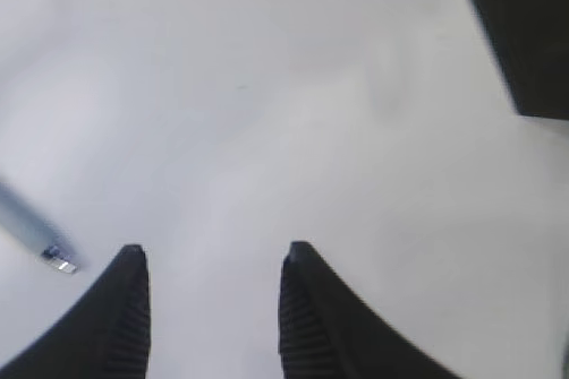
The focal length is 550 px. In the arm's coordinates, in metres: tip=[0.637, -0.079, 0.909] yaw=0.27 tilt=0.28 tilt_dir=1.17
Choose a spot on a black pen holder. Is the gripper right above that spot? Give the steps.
Black pen holder: pixel (534, 28)
Where the gripper would land: (160, 148)
Gap right in the picture ~ 0.143 m
Gap up in the picture ~ 0.049 m
Picture right, in the arm's axes = (cos(yaw), sin(yaw)) = (cos(0.27), sin(0.27)) = (0.964, 0.267)
Picture up, in the arm's axes = (-sin(yaw), cos(yaw)) = (-0.267, 0.964)
Move = gap right * picture right + gap up * picture up = 0.143 * (0.964, 0.267) + 0.049 * (-0.267, 0.964) = (0.125, 0.085) m
Goal = tip + move = (0.637, -0.079) + (0.125, 0.085) = (0.762, 0.006) m
Distance to move = sqrt(0.125**2 + 0.085**2) = 0.151 m
Lined up (within 0.02 m)? 0.151 >= 0.02, so no
